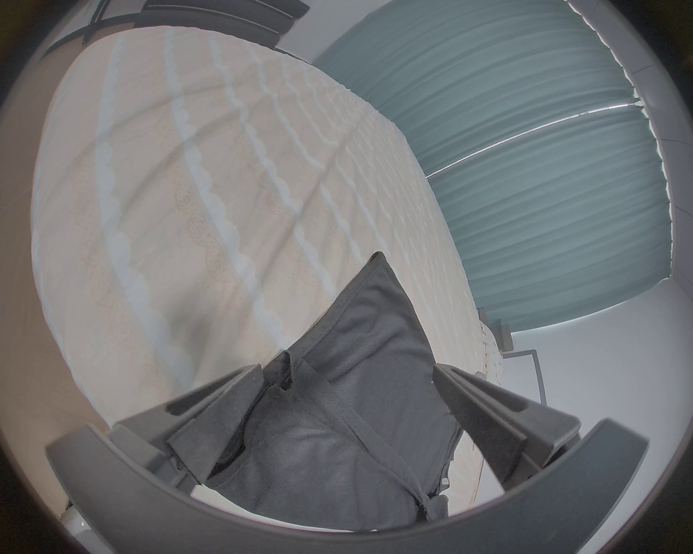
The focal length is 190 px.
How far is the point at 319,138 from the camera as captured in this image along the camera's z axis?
26.6 cm

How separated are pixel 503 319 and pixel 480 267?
2.091 ft

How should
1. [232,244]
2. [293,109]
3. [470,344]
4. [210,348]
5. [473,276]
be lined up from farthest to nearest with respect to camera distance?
[473,276] → [470,344] → [293,109] → [232,244] → [210,348]

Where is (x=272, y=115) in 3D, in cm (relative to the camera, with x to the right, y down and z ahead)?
(-10.1, -22.4, 19.7)

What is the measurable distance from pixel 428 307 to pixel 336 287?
0.969ft

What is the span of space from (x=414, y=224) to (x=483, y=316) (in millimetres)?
1557

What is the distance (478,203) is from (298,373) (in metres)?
1.64

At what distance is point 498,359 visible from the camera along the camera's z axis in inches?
43.90

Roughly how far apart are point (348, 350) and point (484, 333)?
1540 mm

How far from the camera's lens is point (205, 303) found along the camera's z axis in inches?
4.21

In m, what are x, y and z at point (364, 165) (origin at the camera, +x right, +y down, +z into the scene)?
(0.039, -0.238, 0.361)

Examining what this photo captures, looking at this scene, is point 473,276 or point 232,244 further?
point 473,276

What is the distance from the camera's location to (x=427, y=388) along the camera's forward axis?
0.31 metres

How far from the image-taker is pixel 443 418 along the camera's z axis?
35.3 centimetres

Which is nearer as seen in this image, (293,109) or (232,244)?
(232,244)

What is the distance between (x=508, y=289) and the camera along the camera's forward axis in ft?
4.40

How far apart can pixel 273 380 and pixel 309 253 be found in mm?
123

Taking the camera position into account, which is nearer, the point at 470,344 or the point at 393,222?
the point at 393,222

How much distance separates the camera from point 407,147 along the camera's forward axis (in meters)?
0.91

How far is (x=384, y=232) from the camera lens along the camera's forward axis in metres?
0.33

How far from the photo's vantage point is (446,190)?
1.28 meters

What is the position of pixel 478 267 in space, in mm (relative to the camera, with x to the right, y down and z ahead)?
(1147, -89, 1410)

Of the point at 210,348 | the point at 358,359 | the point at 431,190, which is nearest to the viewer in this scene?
the point at 210,348
